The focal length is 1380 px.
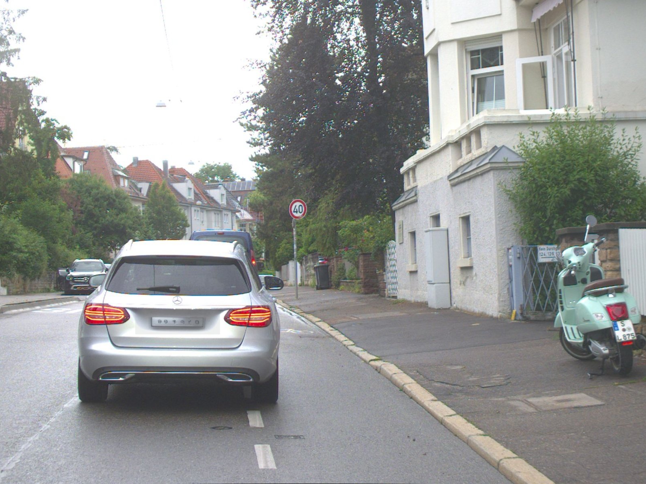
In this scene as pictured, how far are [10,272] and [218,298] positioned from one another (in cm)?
4912

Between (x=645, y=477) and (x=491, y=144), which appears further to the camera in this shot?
(x=491, y=144)

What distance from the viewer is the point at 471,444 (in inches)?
403

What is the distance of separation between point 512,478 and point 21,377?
7.24 meters

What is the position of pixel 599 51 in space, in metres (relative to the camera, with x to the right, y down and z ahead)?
(4.34, -2.97, 21.80)

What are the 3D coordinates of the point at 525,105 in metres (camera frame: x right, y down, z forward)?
(3.55, -2.39, 24.36)

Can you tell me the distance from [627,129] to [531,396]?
1003 cm

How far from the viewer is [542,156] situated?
20.2m

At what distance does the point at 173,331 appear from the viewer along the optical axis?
1128cm

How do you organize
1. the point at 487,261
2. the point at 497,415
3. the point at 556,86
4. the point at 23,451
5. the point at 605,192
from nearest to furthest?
the point at 23,451, the point at 497,415, the point at 605,192, the point at 487,261, the point at 556,86

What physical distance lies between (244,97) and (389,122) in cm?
356

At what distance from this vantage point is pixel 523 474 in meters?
8.47

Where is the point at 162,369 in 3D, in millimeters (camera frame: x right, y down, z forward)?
(-1294, 1023, 11159)

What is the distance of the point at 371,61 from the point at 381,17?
1270mm

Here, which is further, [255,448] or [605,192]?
[605,192]

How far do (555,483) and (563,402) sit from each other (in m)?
3.52

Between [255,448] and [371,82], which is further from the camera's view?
[371,82]

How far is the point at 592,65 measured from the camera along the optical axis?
22281 millimetres

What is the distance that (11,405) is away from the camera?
12.0m

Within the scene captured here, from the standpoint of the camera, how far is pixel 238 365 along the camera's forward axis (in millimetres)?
11236

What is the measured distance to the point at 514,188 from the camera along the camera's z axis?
20.5 metres

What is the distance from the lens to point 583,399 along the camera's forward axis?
1157 centimetres

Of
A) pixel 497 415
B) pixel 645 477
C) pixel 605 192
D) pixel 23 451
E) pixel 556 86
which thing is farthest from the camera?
pixel 556 86
